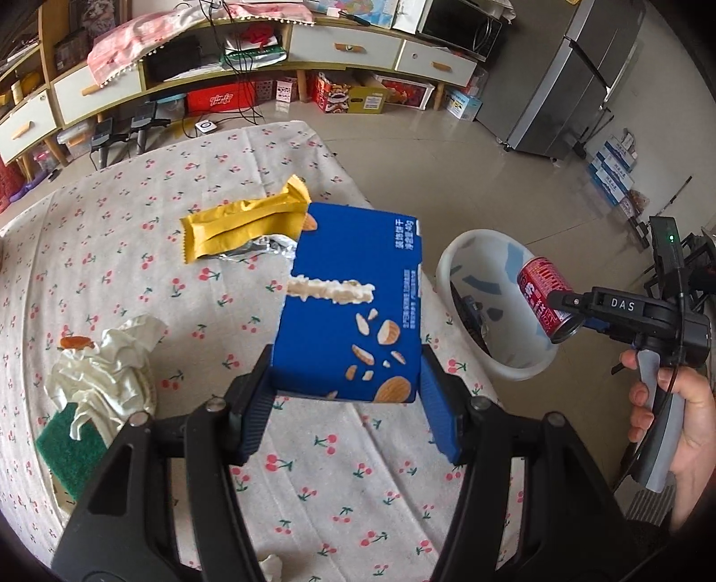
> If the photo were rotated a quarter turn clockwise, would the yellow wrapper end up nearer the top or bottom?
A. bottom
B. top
B. top
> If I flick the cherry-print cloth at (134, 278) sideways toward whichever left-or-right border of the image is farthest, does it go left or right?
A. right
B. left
A. right
